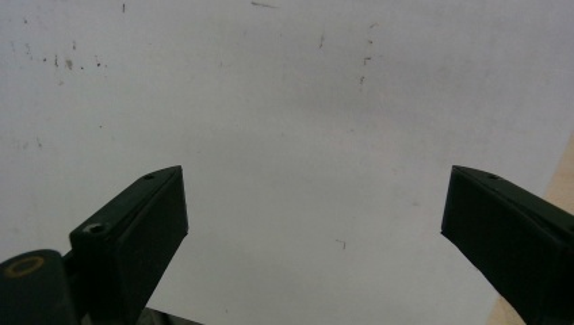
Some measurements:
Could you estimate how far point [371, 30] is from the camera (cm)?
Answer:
about 15.9 cm
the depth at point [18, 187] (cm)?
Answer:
about 23.5 cm
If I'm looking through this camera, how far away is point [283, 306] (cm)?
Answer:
about 21.6 cm
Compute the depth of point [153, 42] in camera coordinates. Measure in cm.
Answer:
about 18.4 cm
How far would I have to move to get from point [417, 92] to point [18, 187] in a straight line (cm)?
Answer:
about 30.3 cm
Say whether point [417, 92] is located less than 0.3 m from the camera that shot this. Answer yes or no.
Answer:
yes
